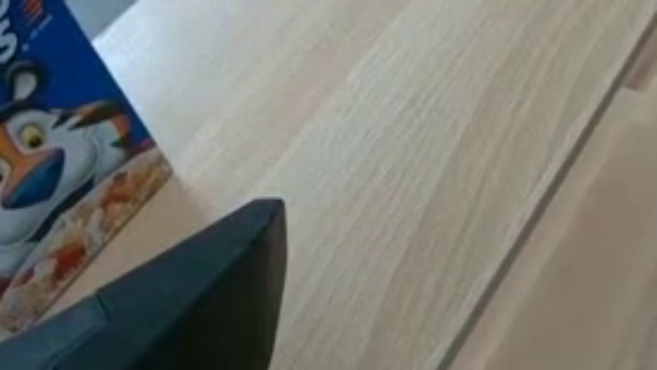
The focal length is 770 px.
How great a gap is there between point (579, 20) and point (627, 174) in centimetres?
15.3

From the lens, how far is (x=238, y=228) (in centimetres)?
9.7

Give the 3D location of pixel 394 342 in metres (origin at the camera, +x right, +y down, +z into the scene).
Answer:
(0.020, 0.046, 0.233)

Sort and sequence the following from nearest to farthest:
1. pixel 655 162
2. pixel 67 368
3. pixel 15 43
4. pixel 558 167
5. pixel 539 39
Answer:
pixel 67 368, pixel 15 43, pixel 558 167, pixel 539 39, pixel 655 162

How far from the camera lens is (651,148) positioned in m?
0.412

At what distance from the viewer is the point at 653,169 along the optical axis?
1.331 feet

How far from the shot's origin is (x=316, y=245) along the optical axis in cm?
25.5

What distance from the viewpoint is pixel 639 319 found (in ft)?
1.200

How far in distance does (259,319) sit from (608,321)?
31.1 cm

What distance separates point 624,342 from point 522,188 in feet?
0.510

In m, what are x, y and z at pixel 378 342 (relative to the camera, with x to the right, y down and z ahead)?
(0.016, 0.046, 0.234)

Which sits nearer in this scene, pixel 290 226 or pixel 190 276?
pixel 190 276

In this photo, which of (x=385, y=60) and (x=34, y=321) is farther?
(x=385, y=60)

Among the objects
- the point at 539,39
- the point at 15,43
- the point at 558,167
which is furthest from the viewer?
the point at 539,39

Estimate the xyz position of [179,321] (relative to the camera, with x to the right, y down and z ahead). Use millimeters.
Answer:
(-13, 12, 75)

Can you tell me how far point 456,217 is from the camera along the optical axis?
0.250 meters

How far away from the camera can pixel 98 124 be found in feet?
0.795

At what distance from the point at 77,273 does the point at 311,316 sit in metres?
0.079

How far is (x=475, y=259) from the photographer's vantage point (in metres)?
0.241

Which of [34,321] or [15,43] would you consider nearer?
[15,43]

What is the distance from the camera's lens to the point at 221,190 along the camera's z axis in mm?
274

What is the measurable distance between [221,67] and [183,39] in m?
0.025
